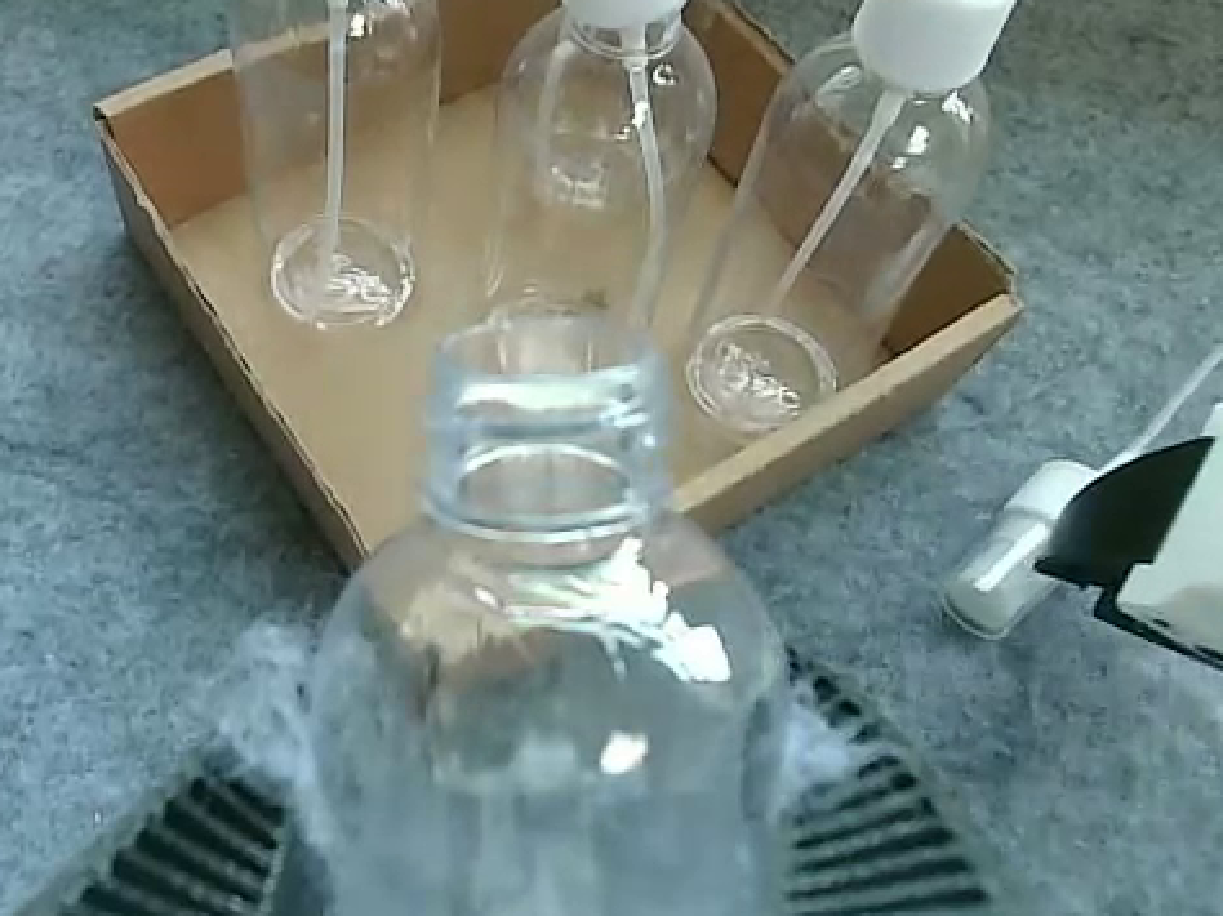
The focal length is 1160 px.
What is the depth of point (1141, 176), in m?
0.332
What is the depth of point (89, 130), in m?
0.322
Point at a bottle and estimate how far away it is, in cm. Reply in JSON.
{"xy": [334, 21], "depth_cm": 21.8}
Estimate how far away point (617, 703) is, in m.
0.107
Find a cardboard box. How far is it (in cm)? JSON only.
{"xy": [334, 401], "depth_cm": 28.3}
